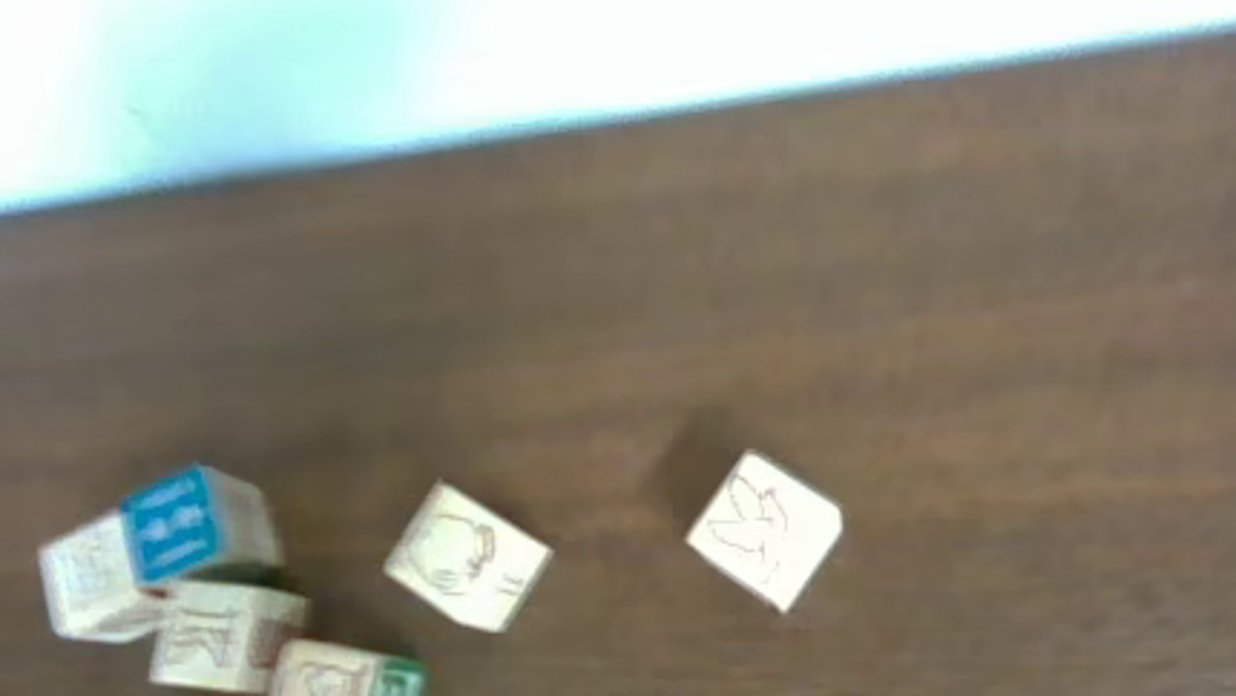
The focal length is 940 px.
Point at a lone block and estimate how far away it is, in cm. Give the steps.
Position in the image: (766, 530)
Endpoints: (715, 495), (820, 565)
Apparent size = √((820 - 715)² + (565 - 495)²) = 126 px
Real size ≈ 3.4 cm
Distance = focal length · real size / apparent size = 940 · 3.4 / 126 = 25.4 cm
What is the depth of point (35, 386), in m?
0.35
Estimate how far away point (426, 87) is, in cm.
32.3
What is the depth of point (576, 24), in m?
0.29
